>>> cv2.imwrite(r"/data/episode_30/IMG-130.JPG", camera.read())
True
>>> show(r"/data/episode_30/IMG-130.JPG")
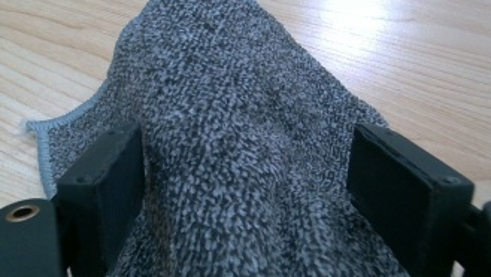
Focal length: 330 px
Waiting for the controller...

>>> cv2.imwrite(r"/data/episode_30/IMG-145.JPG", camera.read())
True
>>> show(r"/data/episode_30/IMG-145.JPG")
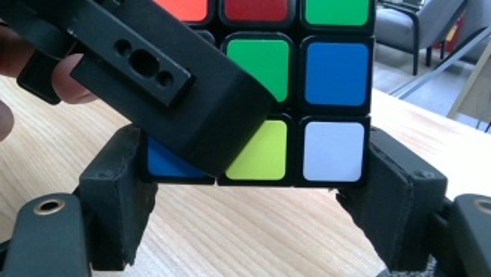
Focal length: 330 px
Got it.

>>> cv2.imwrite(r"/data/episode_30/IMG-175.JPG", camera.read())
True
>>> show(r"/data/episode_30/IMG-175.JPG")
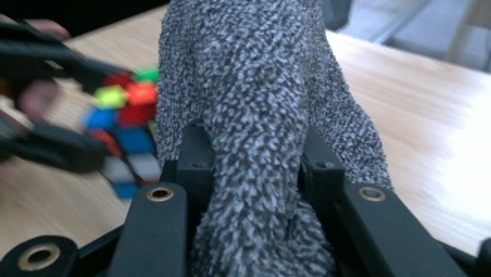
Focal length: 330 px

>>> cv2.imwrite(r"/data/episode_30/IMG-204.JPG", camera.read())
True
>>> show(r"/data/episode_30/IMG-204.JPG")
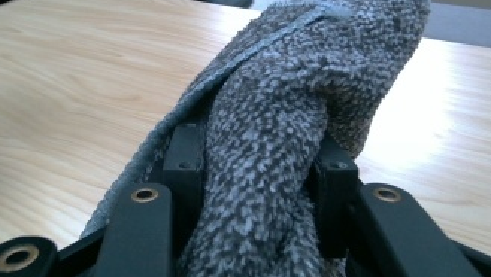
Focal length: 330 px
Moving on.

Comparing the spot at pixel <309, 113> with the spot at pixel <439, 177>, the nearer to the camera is the spot at pixel <309, 113>.
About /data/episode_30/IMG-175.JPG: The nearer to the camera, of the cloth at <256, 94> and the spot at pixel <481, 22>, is the cloth at <256, 94>.
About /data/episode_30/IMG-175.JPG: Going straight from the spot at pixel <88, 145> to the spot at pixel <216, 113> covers 9.6 centimeters.
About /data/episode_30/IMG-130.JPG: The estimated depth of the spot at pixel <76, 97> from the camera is 15.4 centimeters.
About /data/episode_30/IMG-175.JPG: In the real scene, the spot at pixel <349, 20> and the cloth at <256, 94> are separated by 214.8 centimeters, point to point.
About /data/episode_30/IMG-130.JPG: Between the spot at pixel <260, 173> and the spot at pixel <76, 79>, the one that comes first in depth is the spot at pixel <260, 173>.
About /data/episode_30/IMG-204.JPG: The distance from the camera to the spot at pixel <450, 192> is 23.1 centimeters.
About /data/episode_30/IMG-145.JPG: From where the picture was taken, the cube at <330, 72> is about 7.7 centimeters away.
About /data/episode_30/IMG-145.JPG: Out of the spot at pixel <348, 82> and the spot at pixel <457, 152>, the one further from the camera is the spot at pixel <457, 152>.
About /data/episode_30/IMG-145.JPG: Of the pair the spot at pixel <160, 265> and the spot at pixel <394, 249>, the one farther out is the spot at pixel <160, 265>.
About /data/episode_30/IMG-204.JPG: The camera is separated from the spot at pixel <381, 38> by 8.6 centimeters.
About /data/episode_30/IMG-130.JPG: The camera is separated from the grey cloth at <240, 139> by 9.5 centimeters.
